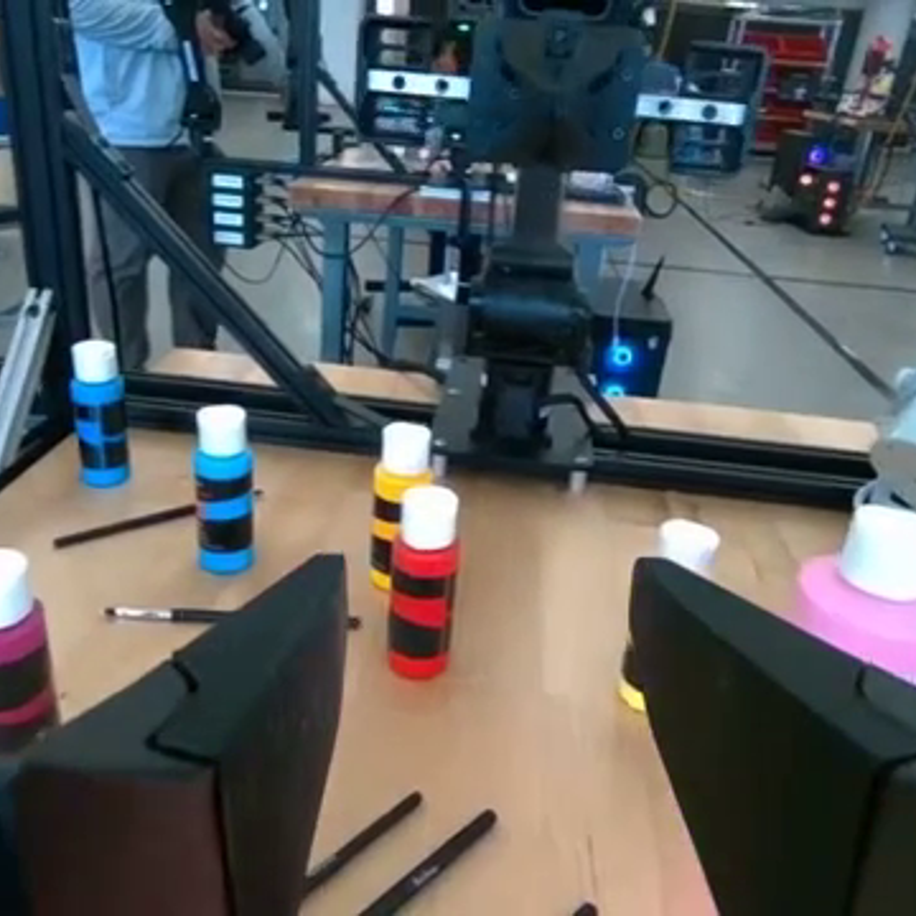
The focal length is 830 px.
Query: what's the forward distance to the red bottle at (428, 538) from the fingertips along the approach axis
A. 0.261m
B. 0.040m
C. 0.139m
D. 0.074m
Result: A. 0.261m
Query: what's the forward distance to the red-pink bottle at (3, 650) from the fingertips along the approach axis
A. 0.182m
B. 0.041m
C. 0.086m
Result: A. 0.182m
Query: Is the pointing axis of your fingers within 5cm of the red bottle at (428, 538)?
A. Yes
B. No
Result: B. No
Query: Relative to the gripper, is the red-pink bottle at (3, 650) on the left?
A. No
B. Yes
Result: B. Yes
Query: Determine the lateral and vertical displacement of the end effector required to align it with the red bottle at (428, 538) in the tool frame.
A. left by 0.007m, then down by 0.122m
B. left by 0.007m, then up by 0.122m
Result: A. left by 0.007m, then down by 0.122m
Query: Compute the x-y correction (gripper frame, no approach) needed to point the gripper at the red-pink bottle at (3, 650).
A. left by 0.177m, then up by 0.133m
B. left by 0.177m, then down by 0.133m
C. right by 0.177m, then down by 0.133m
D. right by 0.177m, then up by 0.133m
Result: B. left by 0.177m, then down by 0.133m
